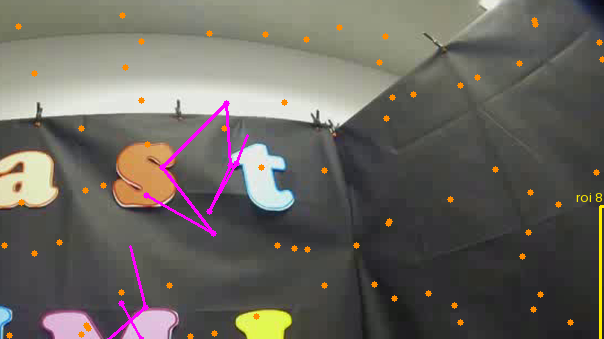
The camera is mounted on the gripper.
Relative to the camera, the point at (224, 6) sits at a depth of 2.3 meters.
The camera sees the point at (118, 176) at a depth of 1.0 meters.
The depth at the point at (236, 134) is 1.3 meters.
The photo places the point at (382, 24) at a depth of 2.8 meters.
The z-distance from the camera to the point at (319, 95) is 2.5 meters.
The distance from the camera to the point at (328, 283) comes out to 1.0 meters.
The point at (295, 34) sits 2.7 meters from the camera.
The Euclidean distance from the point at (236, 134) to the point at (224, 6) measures 1.6 meters.
